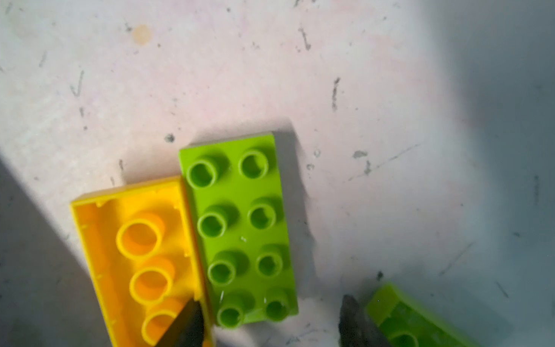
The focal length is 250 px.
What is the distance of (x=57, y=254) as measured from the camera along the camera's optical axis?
95 mm

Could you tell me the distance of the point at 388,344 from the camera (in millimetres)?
74

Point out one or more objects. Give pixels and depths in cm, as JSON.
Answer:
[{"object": "studs-up green brick", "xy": [240, 230], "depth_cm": 8.4}, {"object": "upturned yellow brick", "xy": [141, 261], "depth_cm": 8.3}]

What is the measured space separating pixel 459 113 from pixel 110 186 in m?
0.128

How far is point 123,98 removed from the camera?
0.085 meters

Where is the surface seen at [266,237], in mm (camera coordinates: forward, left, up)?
(86, 4, -20)

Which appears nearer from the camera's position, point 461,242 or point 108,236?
point 108,236

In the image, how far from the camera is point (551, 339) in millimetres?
120

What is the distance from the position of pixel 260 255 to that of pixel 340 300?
0.045m

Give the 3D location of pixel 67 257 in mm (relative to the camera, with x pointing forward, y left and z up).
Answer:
(96, 81, -30)

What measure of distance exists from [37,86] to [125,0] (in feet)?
0.133

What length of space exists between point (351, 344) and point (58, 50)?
13.1 cm

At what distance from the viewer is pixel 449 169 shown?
0.098m

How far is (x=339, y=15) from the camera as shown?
8.4 centimetres

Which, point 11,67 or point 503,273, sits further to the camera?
point 503,273

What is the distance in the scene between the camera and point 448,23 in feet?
0.283

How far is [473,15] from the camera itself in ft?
0.283
